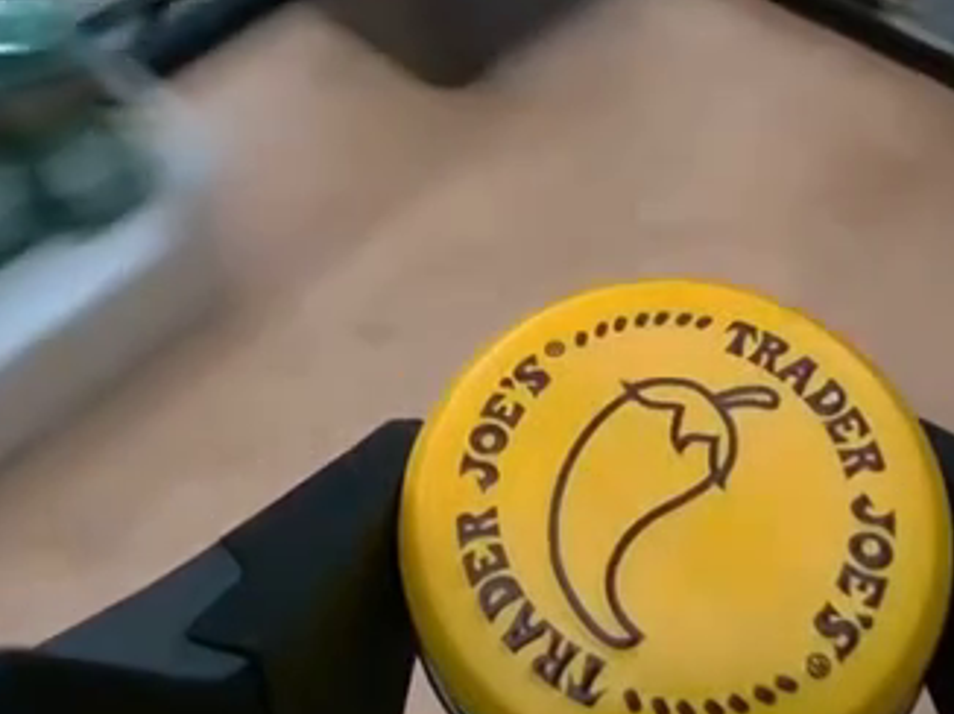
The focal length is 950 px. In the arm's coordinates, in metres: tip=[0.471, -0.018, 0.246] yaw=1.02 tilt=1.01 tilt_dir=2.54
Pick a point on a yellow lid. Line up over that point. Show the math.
Yellow lid: at (677, 536)
Where the gripper would land: (639, 470)
Offset right in the picture ≈ -0.002 m
Offset up in the picture ≈ -0.020 m
Picture right, in the arm's axes = (cos(yaw), sin(yaw)) = (cos(1.02), sin(1.02)) = (0.523, 0.852)
Picture up, in the arm's axes = (-sin(yaw), cos(yaw)) = (-0.852, 0.523)
Move = offset right × picture right + offset up × picture up = -0.002 × (0.523, 0.852) + (-0.020) × (-0.852, 0.523) = (0.016, -0.012) m
Goal = tip + move = (0.471, -0.018) + (0.016, -0.012) = (0.487, -0.030) m
Length of the move = √(0.016² + (-0.012)²) = 0.02000 m
Lined up to begin with (within 0.02 m)? 0.02000 ≥ 0.02, so no
